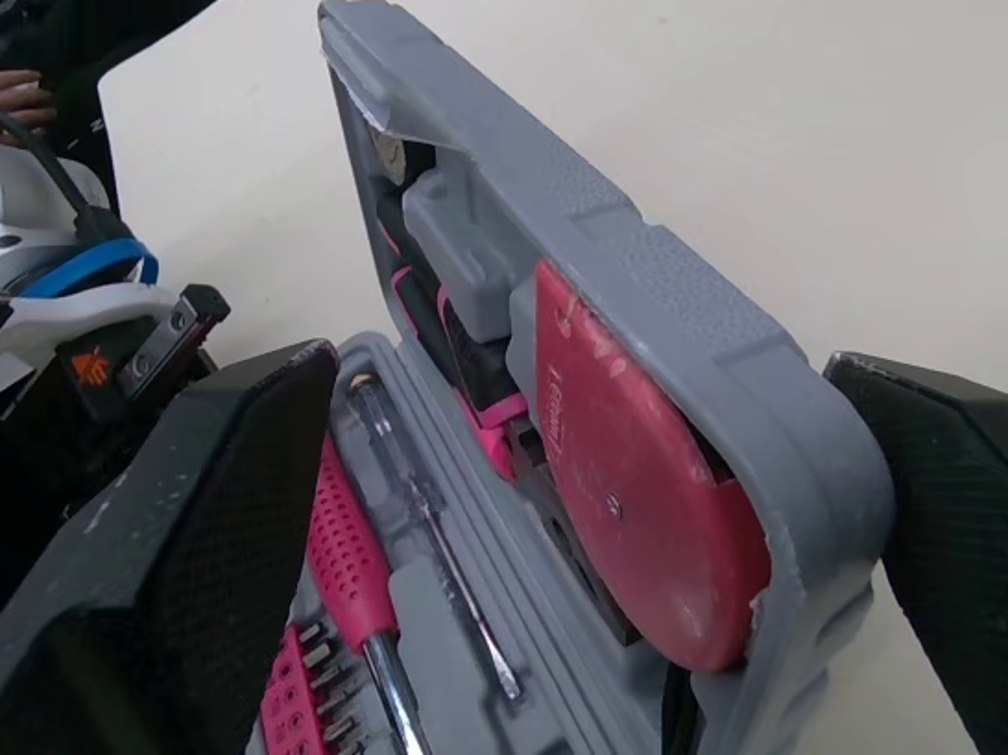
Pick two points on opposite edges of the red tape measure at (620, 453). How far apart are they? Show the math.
True size ≈ 4.9 cm
Edges: (535, 322), (745, 646)
Apparent size = √((745 - 535)² + (646 - 322)²) = 386 px
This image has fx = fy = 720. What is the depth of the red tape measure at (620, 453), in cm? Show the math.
Depth = focal length · true size / apparent size = 720 · 4.9 / 386 = 9.1 cm
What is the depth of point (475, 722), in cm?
18.8
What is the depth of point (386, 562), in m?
0.23
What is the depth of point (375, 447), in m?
0.25
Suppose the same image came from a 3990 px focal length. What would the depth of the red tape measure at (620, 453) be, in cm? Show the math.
Depth = focal length · true size / apparent size = 3990 · 4.9 / 386 = 50.7 cm
